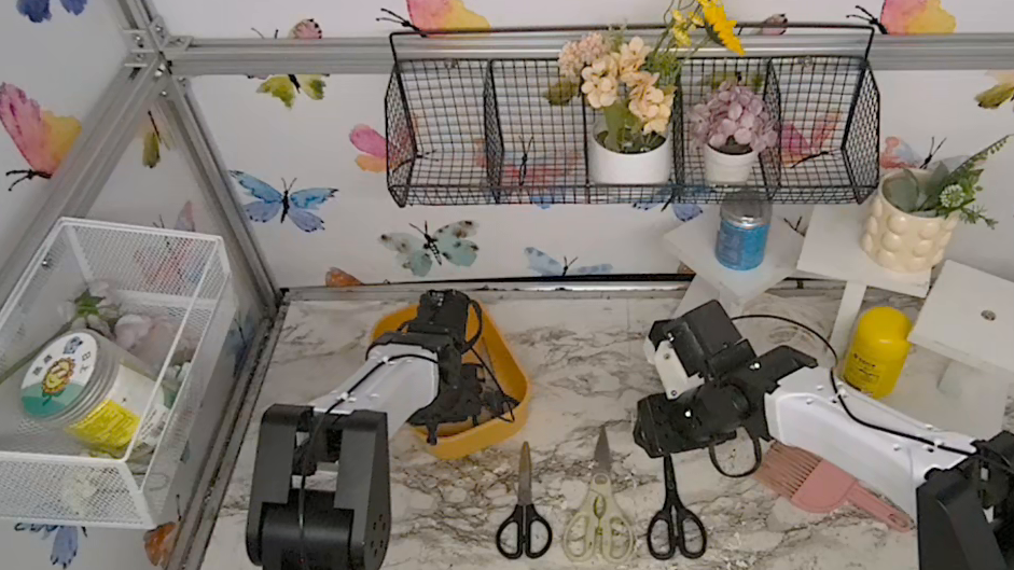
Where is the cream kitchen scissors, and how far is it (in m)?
(600, 524), 0.983 m
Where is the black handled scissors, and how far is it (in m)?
(527, 529), 0.983 m
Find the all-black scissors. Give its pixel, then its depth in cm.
(671, 530), 98.3 cm
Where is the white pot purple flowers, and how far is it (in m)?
(734, 125), 0.899 m
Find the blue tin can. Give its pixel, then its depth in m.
(745, 222), 0.984 m
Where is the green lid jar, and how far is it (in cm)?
(66, 374), 65.3 cm
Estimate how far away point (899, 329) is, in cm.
100.9
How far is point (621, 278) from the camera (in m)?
1.29
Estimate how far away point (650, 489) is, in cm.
102.2
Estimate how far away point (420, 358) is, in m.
0.78
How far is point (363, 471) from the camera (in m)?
0.60
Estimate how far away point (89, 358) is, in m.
0.65
